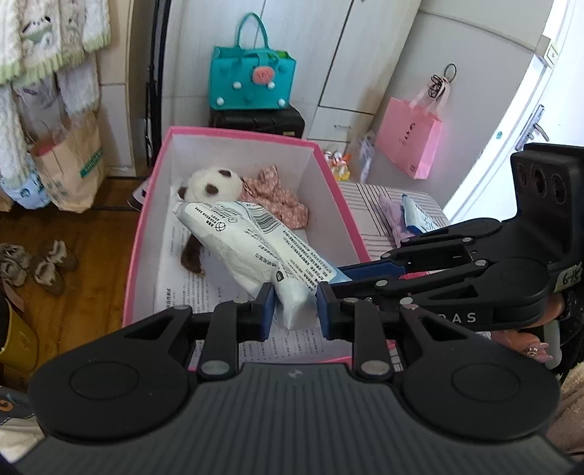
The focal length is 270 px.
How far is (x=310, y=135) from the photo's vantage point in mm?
1304

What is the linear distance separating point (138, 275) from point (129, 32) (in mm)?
1104

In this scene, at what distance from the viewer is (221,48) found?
801 millimetres

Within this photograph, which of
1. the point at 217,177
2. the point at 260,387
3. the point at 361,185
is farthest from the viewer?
the point at 361,185

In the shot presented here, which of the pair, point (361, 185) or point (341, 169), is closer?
point (361, 185)

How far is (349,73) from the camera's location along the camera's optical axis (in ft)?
3.576

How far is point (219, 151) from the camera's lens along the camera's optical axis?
34.6 cm

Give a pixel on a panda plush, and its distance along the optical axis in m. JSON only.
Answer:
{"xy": [215, 183], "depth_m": 0.319}

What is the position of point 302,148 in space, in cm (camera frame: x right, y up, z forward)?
(1.1, 10.7, 36.9)

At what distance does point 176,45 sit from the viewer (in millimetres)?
772

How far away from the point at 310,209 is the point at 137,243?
0.788 ft

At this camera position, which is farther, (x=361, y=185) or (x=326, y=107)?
(x=326, y=107)

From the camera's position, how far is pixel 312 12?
82.8cm

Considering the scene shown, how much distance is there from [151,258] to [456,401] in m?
0.265

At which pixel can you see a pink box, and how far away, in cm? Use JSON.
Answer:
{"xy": [339, 197], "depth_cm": 30.2}

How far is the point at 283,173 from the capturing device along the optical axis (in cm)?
39.2

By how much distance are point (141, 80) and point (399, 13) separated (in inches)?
48.23

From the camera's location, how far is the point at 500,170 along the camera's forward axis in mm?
823

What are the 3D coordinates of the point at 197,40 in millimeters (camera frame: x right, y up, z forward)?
(-355, 682, 786)
